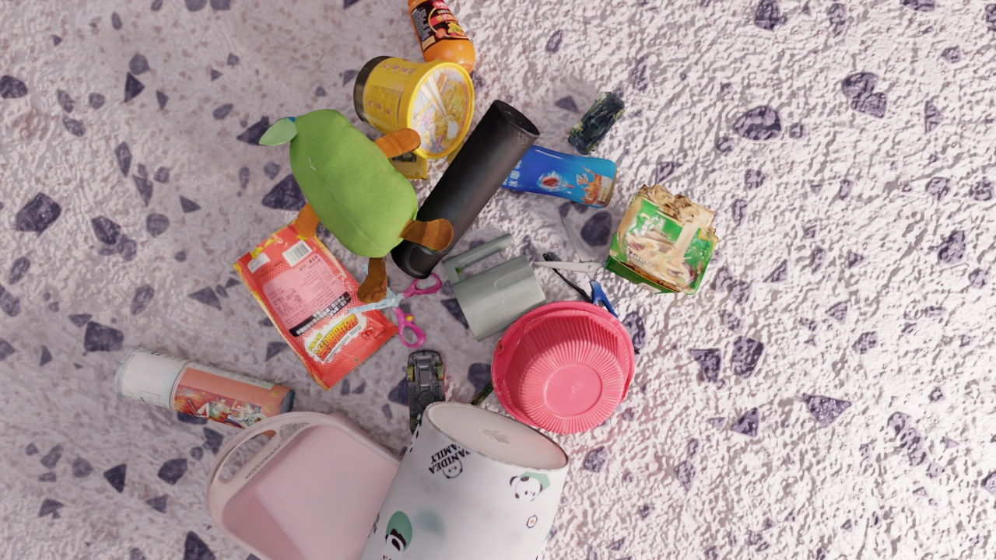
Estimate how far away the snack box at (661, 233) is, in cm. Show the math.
Opposite edges: (685, 196), (644, 285)
Physical size across the view ≈ 12.4 cm
Apparent size = √((685 − 644)² + (285 − 196)²) = 98 px
Focal length ≈ 710 px
Depth = focal length × physical size ÷ apparent size = 710 × 12.4 ÷ 98 = 89.8 cm
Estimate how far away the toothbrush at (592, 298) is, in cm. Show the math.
Opposite edges: (543, 253), (639, 349)
Physical size across the view ≈ 18.3 cm
Apparent size = √((639 − 543)² + (349 − 253)²) = 136 px
Depth = focal length × physical size ÷ apparent size = 710 × 18.3 ÷ 136 = 95.5 cm
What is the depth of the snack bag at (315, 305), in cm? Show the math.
Opposite edges: (264, 240), (362, 362)
Physical size across the view ≈ 20.7 cm
Apparent size = √((362 − 264)² + (362 − 240)²) = 156 px
Depth = focal length × physical size ÷ apparent size = 710 × 20.7 ÷ 156 = 94.2 cm
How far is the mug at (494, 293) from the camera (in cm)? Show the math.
Opposite edges: (463, 251), (501, 333)
Physical size across the view ≈ 11.8 cm
Apparent size = √((501 − 463)² + (333 − 251)²) = 90 px
Depth = focal length × physical size ÷ apparent size = 710 × 11.8 ÷ 90 = 93.1 cm
